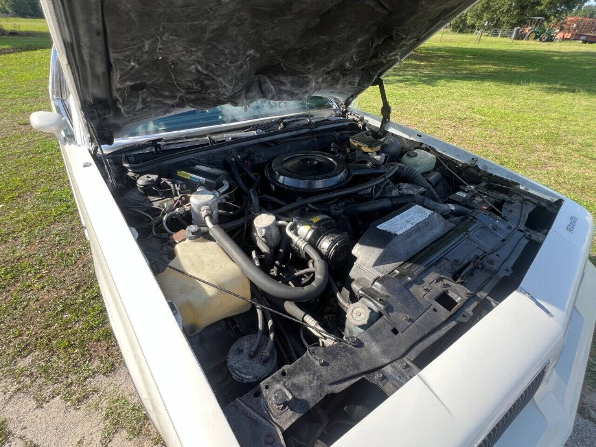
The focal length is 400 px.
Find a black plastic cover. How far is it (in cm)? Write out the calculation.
Location: (395, 241)
Edge pixels: (350, 272), (438, 214)
Size in pixels = sqrt((438 - 350)**2 + (272 - 214)**2) = 105 px
Real size ~ 35.0 cm
Distance from the camera = focal length * real size / size in pixels = 400 * 35.0 / 105 = 133.3 cm
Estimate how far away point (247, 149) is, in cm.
180.6
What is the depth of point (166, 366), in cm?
91.9
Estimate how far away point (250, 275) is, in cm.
116.0
